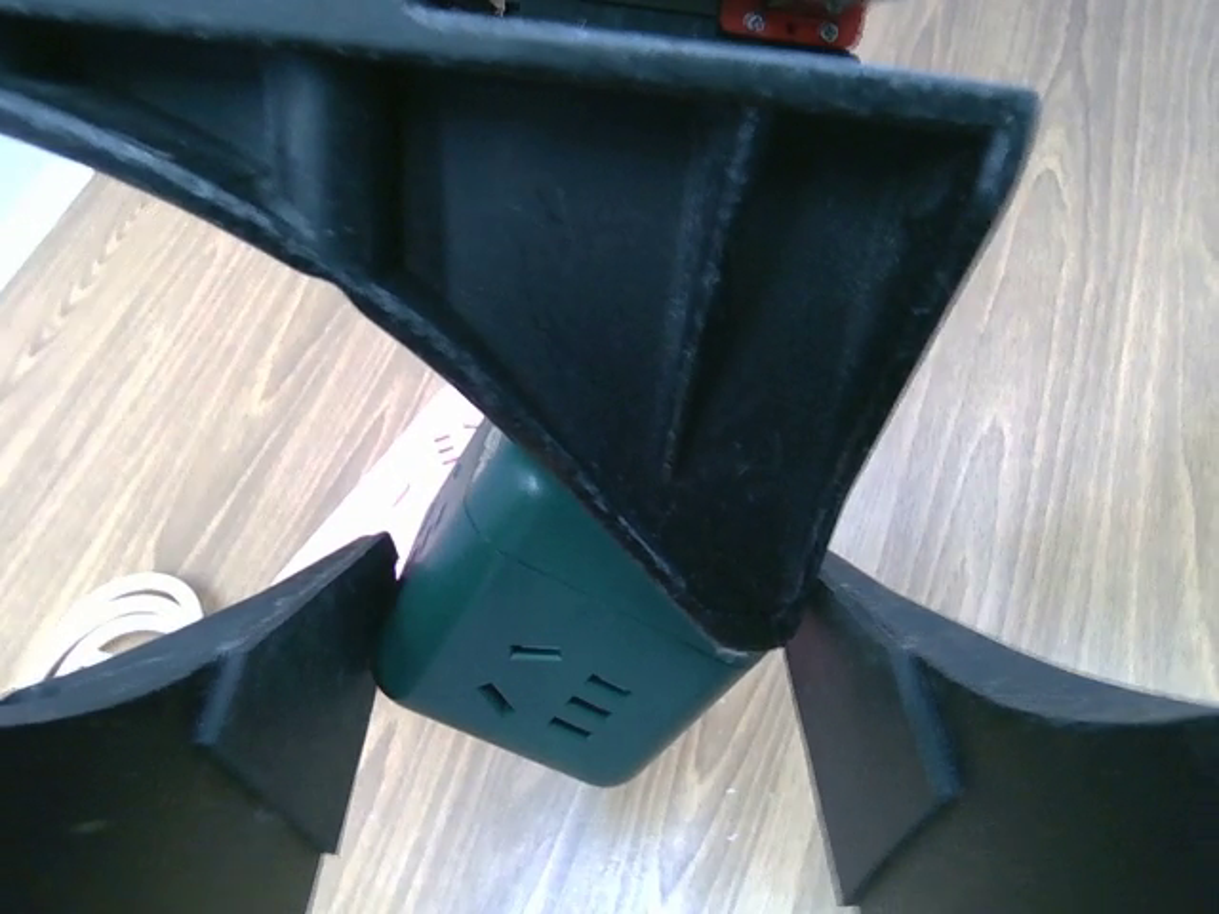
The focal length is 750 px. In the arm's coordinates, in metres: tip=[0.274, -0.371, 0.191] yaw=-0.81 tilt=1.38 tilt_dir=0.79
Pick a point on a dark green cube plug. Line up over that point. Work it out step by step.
Dark green cube plug: at (530, 636)
Where the gripper would land: (585, 548)
Offset right in the picture ~ -0.003 m
Offset up in the picture ~ -0.023 m
Picture right, in the arm's axes = (cos(yaw), sin(yaw)) = (cos(-0.81), sin(-0.81)) = (0.689, -0.724)
Picture up, in the arm's axes = (-sin(yaw), cos(yaw)) = (0.724, 0.689)
Move = offset right * picture right + offset up * picture up = -0.003 * (0.689, -0.724) + (-0.023) * (0.724, 0.689) = (-0.019, -0.014) m
Target = tip + move = (0.274, -0.371) + (-0.019, -0.014) = (0.255, -0.385) m
Length of the move = sqrt((-0.019)**2 + (-0.014)**2) = 0.024 m
Already lined up (within 0.02 m)? 0.024 >= 0.02, so no
